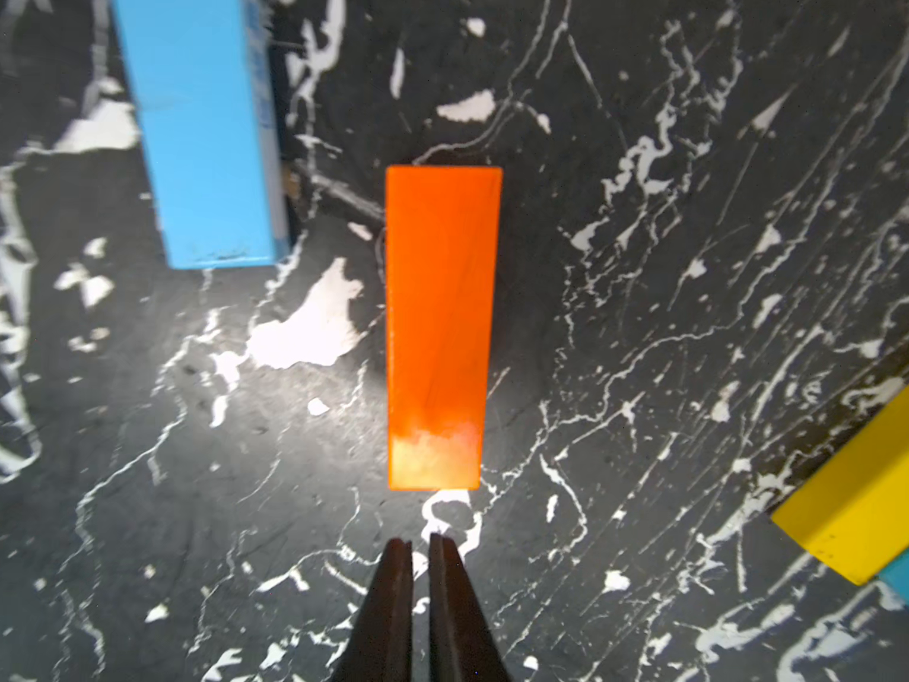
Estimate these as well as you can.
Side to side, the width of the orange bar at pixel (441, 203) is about 2.8 cm.
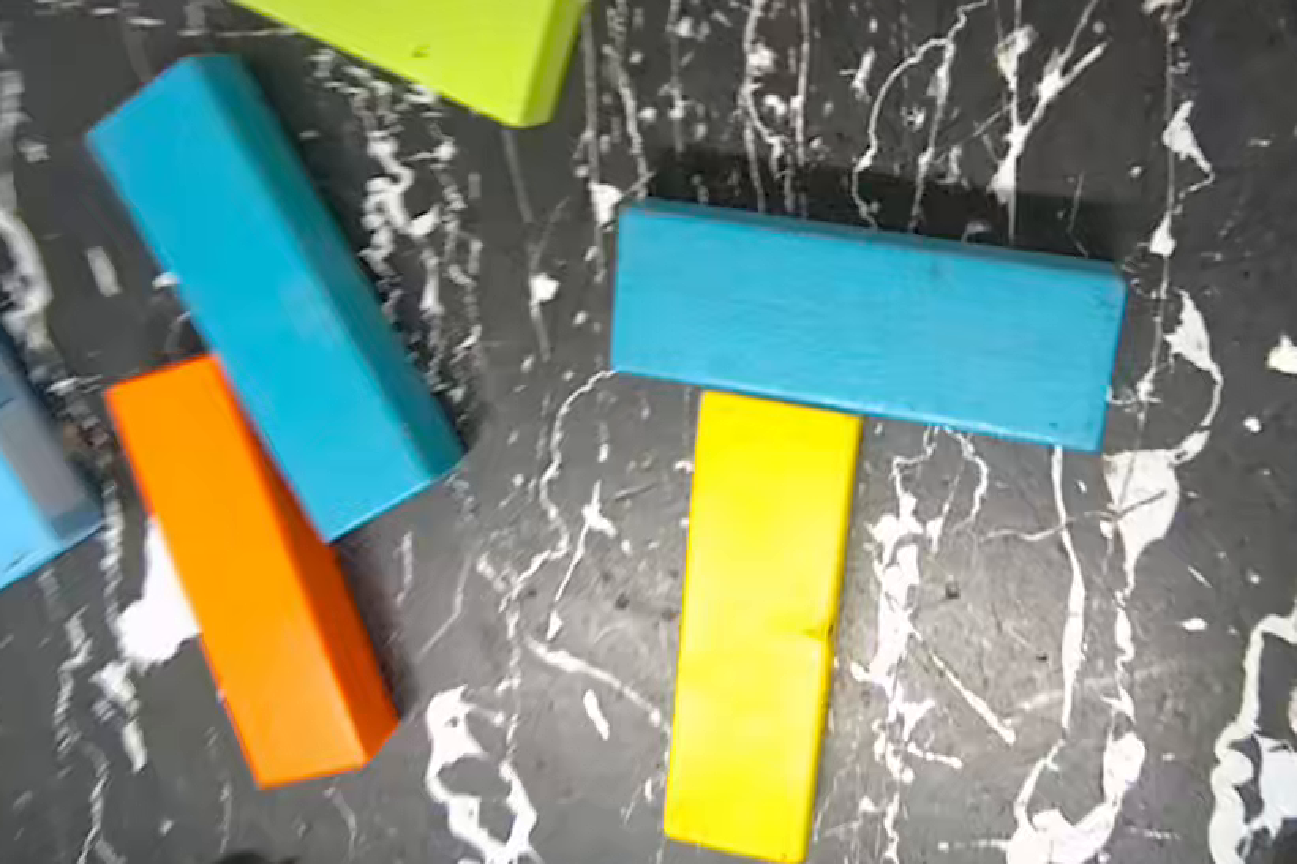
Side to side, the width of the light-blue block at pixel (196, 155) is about 3.3 cm.
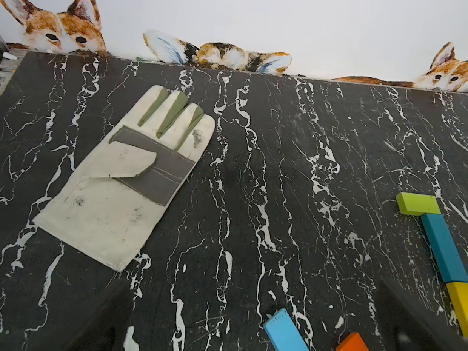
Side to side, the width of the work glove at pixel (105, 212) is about 13.3 cm.
